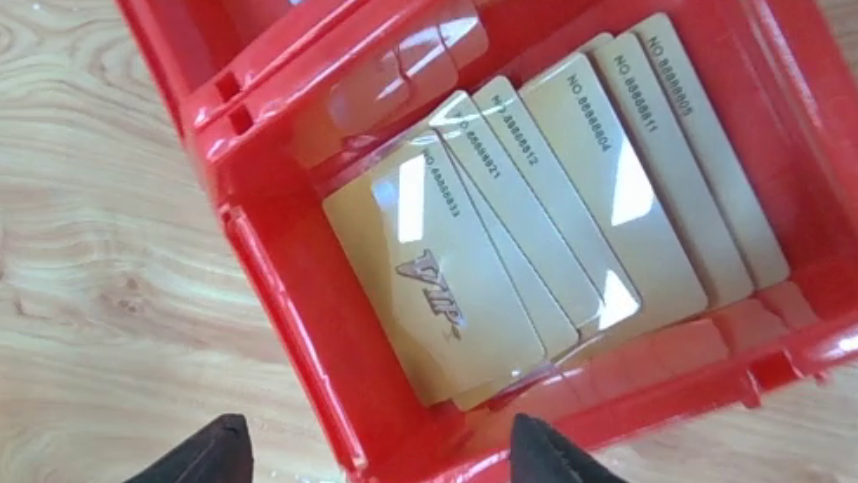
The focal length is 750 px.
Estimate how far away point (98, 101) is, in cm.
31.9
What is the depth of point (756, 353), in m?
0.16
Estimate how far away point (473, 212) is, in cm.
24.6
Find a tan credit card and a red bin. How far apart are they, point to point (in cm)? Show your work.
Tan credit card: pixel (679, 80), depth ≈ 21.3 cm
Red bin: pixel (296, 82), depth ≈ 18.6 cm
Offset across the image ≈ 10.8 cm
Depth offset = 21.3 - 18.6 = 2.7 cm
Straight-line distance = sqrt(offset across the image^2 + depth offset^2) = sqrt(10.8^2 + 2.7^2) = 11.1 cm
